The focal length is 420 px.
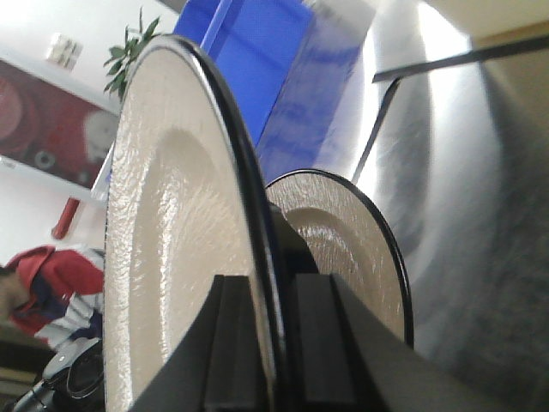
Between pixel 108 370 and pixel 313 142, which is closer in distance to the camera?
pixel 108 370

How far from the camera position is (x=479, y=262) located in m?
0.35

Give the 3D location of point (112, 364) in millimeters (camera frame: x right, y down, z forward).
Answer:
(-91, 96, 242)

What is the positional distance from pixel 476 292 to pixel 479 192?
0.295 feet

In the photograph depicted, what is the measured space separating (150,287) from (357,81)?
0.49 m

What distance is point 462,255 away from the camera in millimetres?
368

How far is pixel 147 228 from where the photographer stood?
0.780ft

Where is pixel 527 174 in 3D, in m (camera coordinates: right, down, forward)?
(0.209, -0.016, 0.353)

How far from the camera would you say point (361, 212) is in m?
0.31

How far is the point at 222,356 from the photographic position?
0.268 ft

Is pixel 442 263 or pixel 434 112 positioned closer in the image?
pixel 442 263

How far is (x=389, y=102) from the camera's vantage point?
0.54 meters

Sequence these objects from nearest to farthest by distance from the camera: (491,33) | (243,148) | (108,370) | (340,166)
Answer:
(243,148) → (108,370) → (491,33) → (340,166)

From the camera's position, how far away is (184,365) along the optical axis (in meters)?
0.08

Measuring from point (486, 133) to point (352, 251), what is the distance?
0.625ft

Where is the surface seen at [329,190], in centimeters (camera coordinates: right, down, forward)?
(4.3, -0.3, 32.6)

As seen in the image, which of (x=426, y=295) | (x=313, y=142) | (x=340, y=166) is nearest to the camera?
(x=426, y=295)

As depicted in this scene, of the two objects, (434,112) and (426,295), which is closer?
(426,295)

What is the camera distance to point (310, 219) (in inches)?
13.59

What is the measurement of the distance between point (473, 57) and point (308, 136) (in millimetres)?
273

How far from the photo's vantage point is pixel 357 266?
0.32m

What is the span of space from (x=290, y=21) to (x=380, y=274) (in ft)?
1.93

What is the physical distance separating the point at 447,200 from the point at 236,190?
344mm
